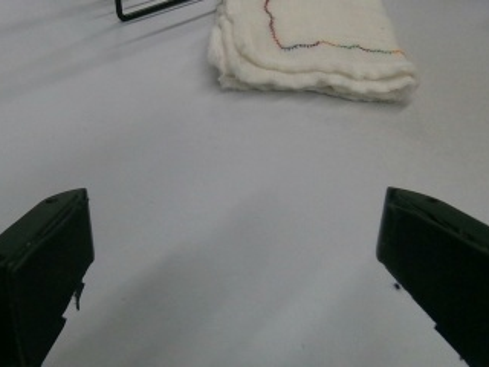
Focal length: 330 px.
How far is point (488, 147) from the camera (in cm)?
20.6
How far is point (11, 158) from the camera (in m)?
0.166
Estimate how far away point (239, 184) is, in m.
0.171
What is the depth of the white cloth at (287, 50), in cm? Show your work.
Real size ≈ 13.2 cm
Edges: (210, 50), (399, 50)
Size in pixels = 399 - 210 = 189 px
Depth = focal length × real size / size in pixels = 330 × 13.2 / 189 = 23.0 cm
